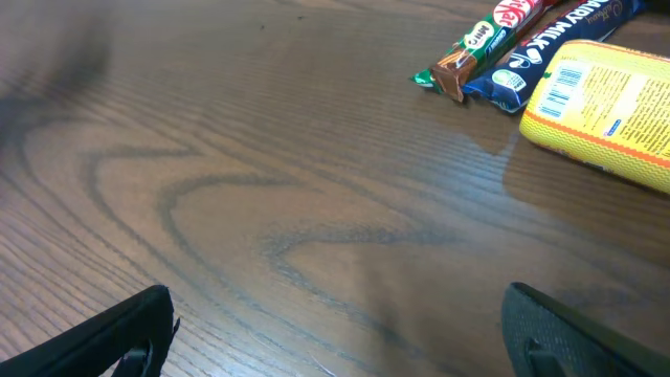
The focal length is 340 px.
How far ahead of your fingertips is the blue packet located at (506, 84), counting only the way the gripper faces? Roughly 13.7 cm ahead of the tips.
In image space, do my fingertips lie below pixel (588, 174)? Yes.
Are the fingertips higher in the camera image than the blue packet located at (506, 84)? No.
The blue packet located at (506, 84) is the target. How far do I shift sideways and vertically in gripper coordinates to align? Move the gripper 10.3 cm to the right and 4.3 cm up.
